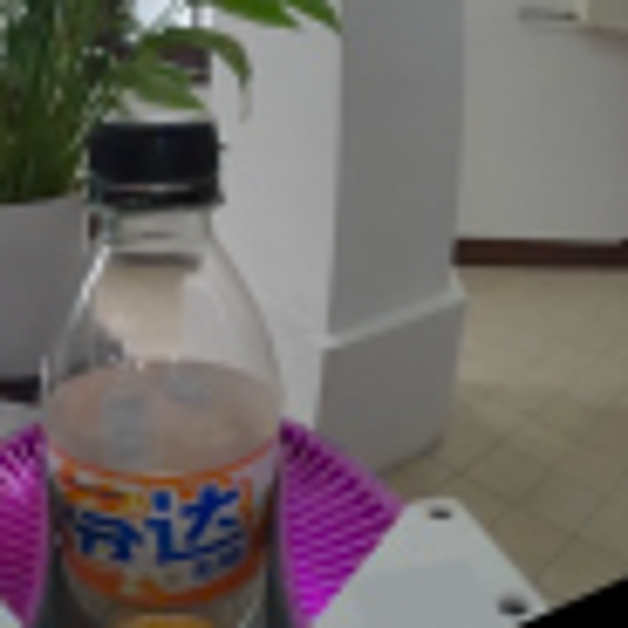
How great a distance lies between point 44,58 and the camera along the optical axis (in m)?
0.441

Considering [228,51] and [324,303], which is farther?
[324,303]

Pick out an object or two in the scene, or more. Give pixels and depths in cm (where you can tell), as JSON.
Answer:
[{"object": "clear plastic bottle", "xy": [167, 447]}, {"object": "large potted plant", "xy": [23, 71], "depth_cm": 43.4}]

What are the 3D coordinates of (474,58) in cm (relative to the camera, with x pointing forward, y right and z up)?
(278.9, 88.1, 123.5)

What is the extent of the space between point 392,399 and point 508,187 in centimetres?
199.3

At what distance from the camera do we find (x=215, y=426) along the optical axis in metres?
0.107

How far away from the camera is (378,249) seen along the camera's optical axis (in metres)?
1.264

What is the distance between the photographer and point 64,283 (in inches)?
18.41

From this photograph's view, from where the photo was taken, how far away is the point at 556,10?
8.508 feet

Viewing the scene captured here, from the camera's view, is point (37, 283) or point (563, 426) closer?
point (37, 283)

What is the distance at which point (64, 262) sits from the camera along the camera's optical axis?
45.9 centimetres

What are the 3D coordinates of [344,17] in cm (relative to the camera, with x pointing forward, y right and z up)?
(100.0, 7.7, 53.2)

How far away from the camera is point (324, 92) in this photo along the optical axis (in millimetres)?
1070

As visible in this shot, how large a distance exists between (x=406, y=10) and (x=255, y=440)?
118.6 cm

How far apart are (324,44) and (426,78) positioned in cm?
27.9

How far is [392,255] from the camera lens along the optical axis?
4.267ft

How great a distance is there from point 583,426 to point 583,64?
1.940 meters

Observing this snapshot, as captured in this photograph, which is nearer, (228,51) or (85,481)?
(85,481)
